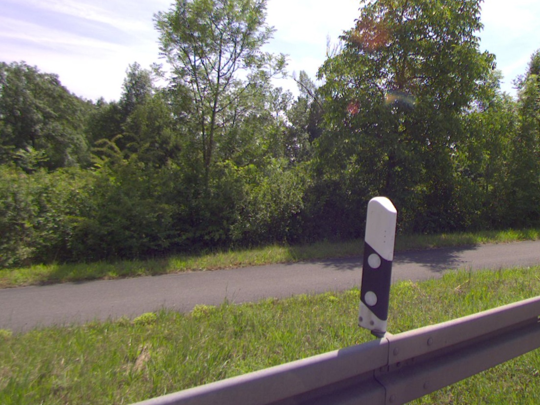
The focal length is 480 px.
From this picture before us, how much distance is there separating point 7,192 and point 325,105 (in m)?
6.47

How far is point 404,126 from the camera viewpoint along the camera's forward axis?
11.6 metres

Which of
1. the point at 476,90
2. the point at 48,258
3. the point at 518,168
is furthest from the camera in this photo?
the point at 518,168

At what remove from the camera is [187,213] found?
33.6 ft

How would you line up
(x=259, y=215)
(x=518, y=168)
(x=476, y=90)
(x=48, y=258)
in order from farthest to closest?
(x=518, y=168) → (x=476, y=90) → (x=259, y=215) → (x=48, y=258)

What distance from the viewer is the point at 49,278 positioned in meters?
7.69

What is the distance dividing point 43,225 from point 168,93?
3650mm

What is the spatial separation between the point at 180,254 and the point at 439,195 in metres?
8.10

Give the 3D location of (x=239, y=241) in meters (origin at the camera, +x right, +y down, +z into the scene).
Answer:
(-0.62, 0.78, 10.35)

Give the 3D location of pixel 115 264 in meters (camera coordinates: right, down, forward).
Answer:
(-2.53, 0.98, 8.48)

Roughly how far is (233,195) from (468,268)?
4.93 meters

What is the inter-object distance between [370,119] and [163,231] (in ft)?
16.5

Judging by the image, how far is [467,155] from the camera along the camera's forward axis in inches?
475

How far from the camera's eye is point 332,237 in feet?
37.9

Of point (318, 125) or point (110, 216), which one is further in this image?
point (318, 125)

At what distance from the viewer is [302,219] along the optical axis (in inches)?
448

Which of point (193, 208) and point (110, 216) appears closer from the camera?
point (110, 216)

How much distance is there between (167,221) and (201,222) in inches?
38.0

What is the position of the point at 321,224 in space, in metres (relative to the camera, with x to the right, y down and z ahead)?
(1.26, 0.51, 11.64)

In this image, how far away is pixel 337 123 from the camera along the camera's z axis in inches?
487

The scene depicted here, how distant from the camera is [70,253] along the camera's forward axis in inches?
373

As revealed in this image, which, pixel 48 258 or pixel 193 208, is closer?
pixel 48 258

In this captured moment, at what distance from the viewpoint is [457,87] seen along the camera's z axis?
11160 millimetres
